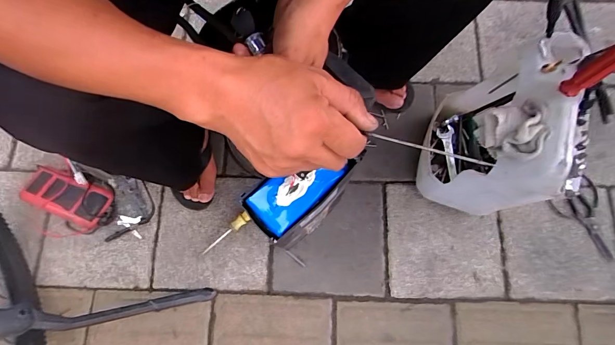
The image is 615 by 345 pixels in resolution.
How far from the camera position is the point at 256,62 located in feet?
0.90

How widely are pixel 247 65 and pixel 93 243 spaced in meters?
0.67

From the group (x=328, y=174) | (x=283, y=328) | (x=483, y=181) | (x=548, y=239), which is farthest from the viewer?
(x=548, y=239)

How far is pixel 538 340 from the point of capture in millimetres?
699

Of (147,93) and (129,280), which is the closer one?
(147,93)

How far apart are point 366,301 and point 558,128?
18.78 inches

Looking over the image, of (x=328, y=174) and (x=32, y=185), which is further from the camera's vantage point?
(x=32, y=185)

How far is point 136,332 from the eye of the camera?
27.26 inches

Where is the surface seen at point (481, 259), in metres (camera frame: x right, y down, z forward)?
(0.369, 0.184, 0.719)

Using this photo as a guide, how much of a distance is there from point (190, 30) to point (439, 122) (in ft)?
1.79

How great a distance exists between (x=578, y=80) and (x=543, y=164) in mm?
111

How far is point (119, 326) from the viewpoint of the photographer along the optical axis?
69.7cm

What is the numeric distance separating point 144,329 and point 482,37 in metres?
1.01

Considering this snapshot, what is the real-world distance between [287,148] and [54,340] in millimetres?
759

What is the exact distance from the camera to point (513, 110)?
1.500 feet

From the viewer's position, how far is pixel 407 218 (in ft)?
2.43

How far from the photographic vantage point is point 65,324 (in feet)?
1.74

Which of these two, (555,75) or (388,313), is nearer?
(555,75)

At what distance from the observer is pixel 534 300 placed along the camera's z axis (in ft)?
2.34

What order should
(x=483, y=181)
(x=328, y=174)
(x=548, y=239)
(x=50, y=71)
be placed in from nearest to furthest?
(x=50, y=71), (x=328, y=174), (x=483, y=181), (x=548, y=239)

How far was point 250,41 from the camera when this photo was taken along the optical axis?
1.290ft

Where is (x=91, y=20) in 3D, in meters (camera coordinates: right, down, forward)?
(-0.166, -0.117, 0.259)

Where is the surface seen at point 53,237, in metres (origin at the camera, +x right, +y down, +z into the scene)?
(-0.560, 0.144, 0.745)
